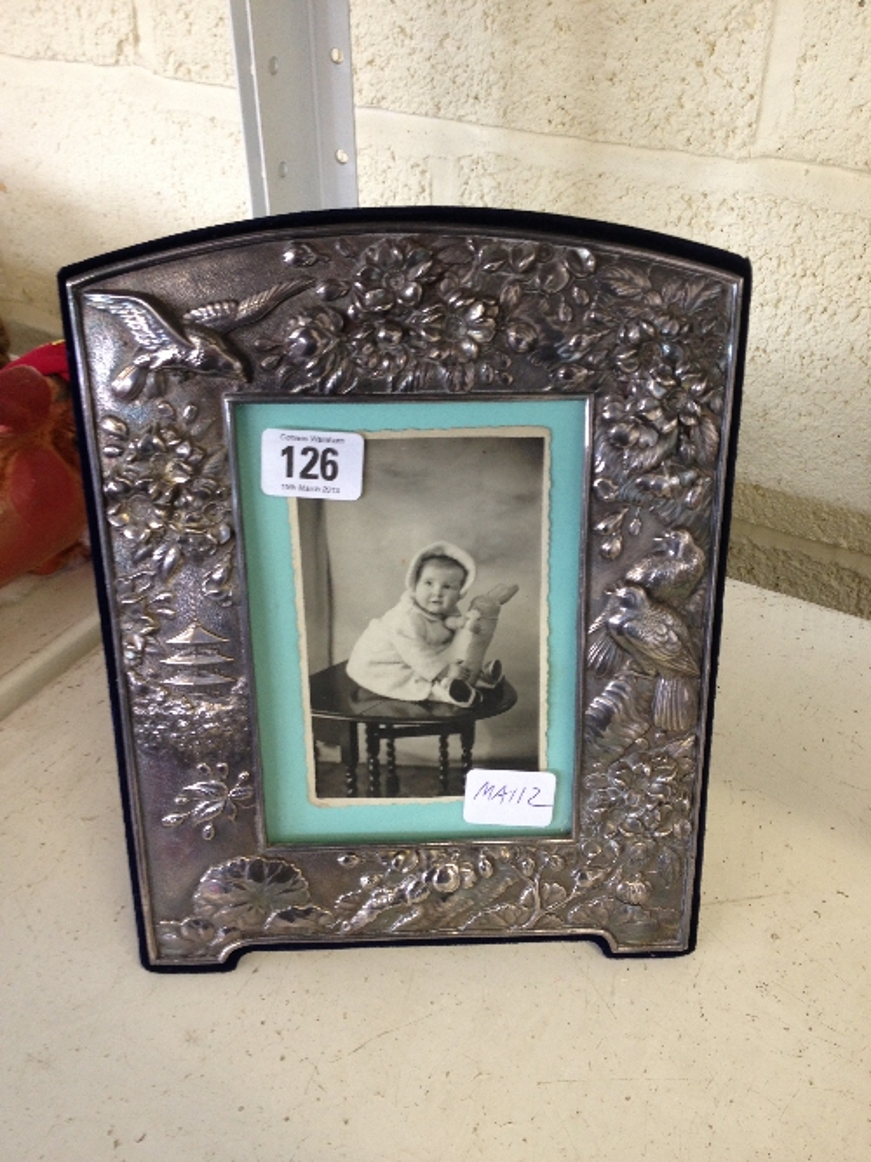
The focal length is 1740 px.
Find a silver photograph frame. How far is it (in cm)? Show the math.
Pixel: (410, 349)
Endpoints: (405, 939), (410, 213)
Size in pixels = sqrt((410 - 405)**2 + (939 - 213)**2) = 726 px
Physical size ~ 25.3 cm
Distance = focal length * physical size / size in pixels = 1740 * 25.3 / 726 = 60.6 cm
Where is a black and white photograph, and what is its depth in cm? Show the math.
Pixel: (427, 615)
Endpoints: (396, 797), (459, 431)
Size in pixels = sqrt((459 - 396)**2 + (797 - 431)**2) = 371 px
Physical size ~ 13.3 cm
Distance = focal length * physical size / size in pixels = 1740 * 13.3 / 371 = 62.4 cm
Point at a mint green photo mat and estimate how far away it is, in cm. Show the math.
Pixel: (288, 629)
Endpoints: (351, 842), (438, 403)
Size in pixels = sqrt((438 - 351)**2 + (842 - 403)**2) = 448 px
Physical size ~ 16.1 cm
Distance = focal length * physical size / size in pixels = 1740 * 16.1 / 448 = 62.5 cm
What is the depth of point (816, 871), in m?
0.70
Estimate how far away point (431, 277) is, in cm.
57.8
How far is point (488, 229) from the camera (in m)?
0.57
